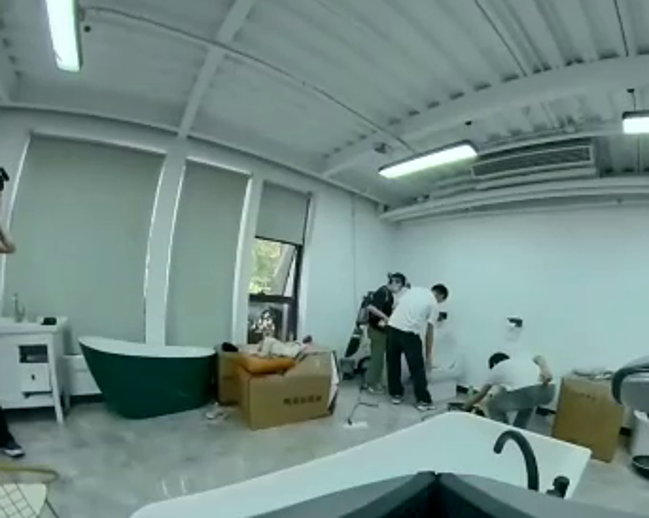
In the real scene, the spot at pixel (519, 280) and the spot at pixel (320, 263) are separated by 2.5 metres, point to point.
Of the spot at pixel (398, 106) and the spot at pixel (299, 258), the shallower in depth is the spot at pixel (398, 106).
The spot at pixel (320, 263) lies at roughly 4.0 metres from the camera.
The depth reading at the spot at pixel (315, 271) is 3.9 metres.
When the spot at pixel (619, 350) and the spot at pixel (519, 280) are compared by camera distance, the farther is the spot at pixel (519, 280).
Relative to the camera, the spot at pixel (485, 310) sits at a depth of 3.0 metres.
